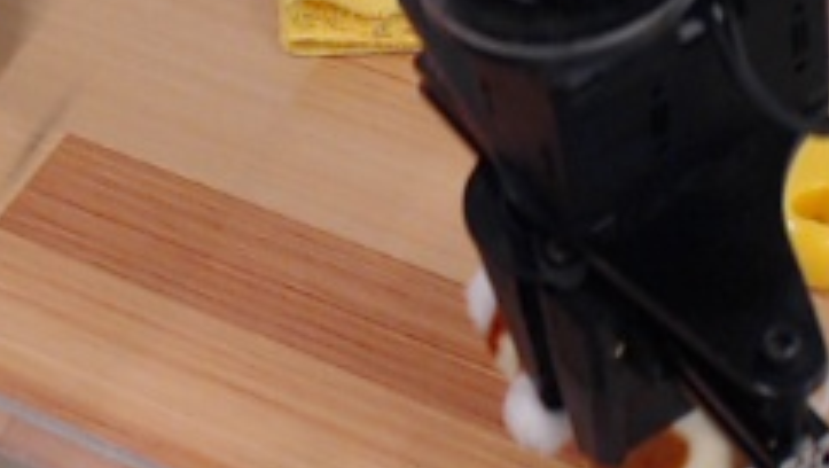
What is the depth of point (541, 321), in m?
0.346
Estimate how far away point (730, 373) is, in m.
0.285
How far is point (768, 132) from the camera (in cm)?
30.8
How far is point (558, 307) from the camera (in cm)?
31.8
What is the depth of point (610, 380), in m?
0.317
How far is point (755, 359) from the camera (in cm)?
28.3
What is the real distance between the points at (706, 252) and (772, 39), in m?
0.032
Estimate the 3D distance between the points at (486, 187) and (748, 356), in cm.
6.1
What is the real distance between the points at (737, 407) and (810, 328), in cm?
2.1
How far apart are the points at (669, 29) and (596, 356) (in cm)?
5.8
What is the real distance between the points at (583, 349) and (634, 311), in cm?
1.3
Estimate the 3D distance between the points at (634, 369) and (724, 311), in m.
0.031
